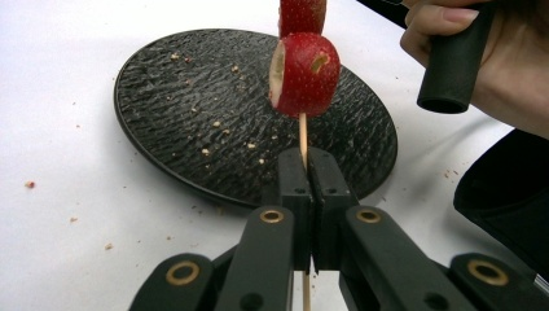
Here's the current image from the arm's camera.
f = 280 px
The estimated depth of the spot at column 44, row 131 from the camera is 17cm.
The distance separating the spot at column 360, row 106 and the spot at column 43, row 62 is roughly 25cm.
Along the camera's viewing axis, the spot at column 75, row 161 is 16cm out.
As for the spot at column 497, row 66 and the spot at column 360, row 106, the farther away is the spot at column 360, row 106.
A string stretched from the spot at column 478, row 113 to the spot at column 75, row 161 would measure 40cm.
As the crow flies, the spot at column 44, row 131 to the spot at column 127, row 298 is 12cm.
The spot at column 127, row 298 sits 12cm from the camera.
